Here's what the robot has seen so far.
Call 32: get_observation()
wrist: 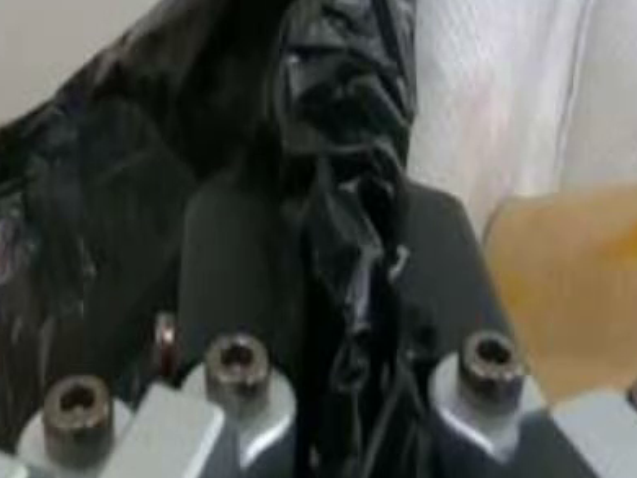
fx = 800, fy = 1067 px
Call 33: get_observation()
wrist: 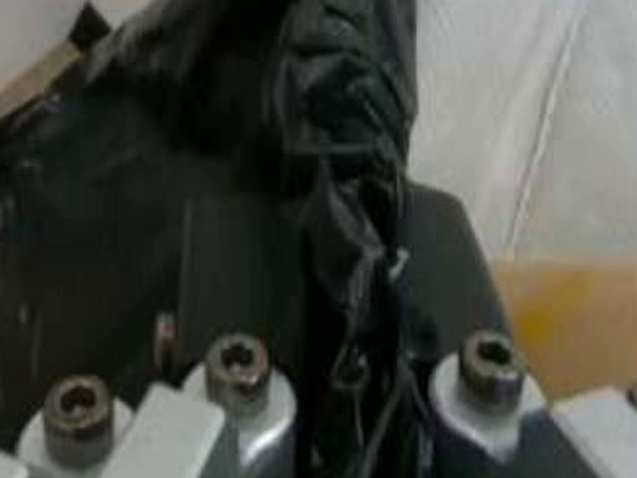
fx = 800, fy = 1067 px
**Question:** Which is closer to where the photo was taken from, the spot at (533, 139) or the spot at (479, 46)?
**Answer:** spot at (479, 46)

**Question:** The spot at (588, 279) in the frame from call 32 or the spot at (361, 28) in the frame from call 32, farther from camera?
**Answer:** spot at (588, 279) in the frame from call 32

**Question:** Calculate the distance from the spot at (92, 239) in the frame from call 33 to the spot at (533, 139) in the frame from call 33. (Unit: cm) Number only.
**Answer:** 10.5

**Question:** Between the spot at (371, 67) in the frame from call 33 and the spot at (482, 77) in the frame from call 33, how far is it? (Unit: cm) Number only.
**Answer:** 4.6

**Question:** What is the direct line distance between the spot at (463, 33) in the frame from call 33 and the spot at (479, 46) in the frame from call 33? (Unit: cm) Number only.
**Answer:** 0.6

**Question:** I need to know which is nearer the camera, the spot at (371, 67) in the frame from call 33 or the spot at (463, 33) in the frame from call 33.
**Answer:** spot at (371, 67) in the frame from call 33

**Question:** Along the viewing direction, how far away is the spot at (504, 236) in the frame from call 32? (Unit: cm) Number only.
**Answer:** 15.2

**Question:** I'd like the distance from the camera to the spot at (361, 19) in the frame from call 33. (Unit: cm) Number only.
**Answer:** 13.0

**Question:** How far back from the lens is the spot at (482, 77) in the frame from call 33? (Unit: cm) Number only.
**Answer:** 16.5

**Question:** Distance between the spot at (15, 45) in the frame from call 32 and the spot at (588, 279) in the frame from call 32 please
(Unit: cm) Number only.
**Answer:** 100.7

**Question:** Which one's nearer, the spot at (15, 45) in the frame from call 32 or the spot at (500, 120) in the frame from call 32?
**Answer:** spot at (500, 120) in the frame from call 32

